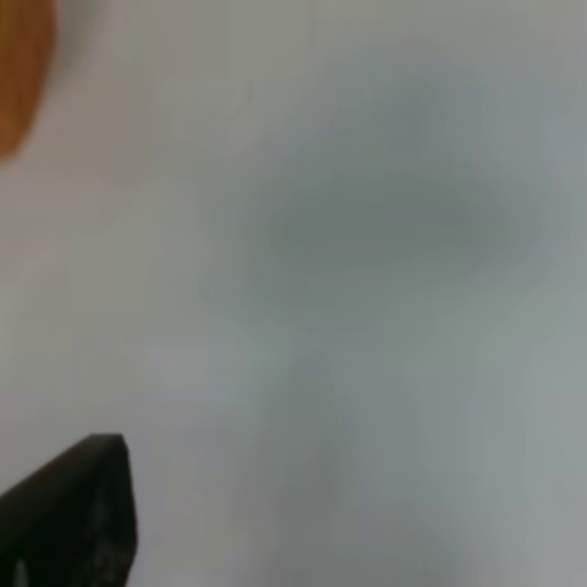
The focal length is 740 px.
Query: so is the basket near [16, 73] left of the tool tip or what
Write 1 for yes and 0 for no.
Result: 1
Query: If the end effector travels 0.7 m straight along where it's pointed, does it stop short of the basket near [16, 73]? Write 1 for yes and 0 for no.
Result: 0
